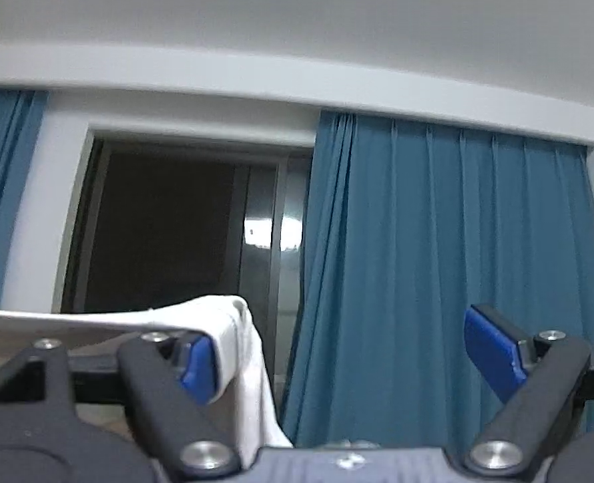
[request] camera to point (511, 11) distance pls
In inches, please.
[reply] Estimated at 61.2 inches.
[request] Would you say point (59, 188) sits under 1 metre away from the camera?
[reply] No.
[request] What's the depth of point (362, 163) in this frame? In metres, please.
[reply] Depth: 2.067 metres.
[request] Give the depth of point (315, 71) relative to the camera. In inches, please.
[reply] 79.6 inches.
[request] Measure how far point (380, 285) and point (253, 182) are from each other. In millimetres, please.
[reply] I'd say 740 millimetres.
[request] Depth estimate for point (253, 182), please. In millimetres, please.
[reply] Point (253, 182) sits about 2217 millimetres away.
